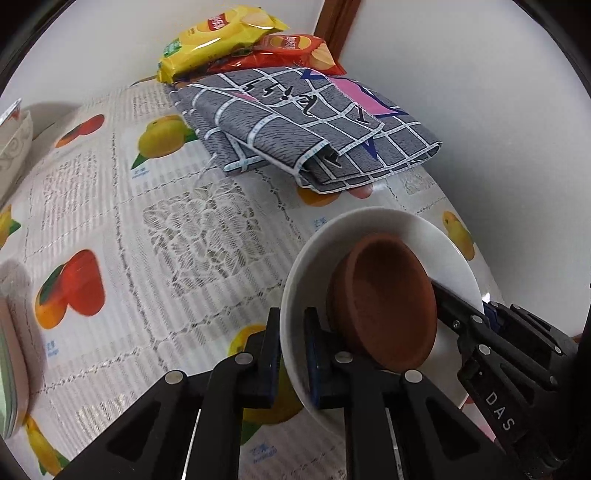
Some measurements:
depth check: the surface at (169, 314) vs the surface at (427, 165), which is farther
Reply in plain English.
The surface at (427, 165) is further.
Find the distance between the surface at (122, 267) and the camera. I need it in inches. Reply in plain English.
Depth: 5.0in.
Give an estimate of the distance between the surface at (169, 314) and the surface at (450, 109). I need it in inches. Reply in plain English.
The distance is about 18.8in.
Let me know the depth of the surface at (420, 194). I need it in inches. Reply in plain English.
8.9in from the camera.
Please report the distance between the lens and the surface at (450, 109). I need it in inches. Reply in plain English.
Around 10.2in.
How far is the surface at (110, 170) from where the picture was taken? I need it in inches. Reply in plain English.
6.1in from the camera.
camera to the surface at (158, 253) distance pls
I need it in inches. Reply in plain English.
It's 5.4in away.
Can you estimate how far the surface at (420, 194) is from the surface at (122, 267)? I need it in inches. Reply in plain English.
Roughly 11.6in.
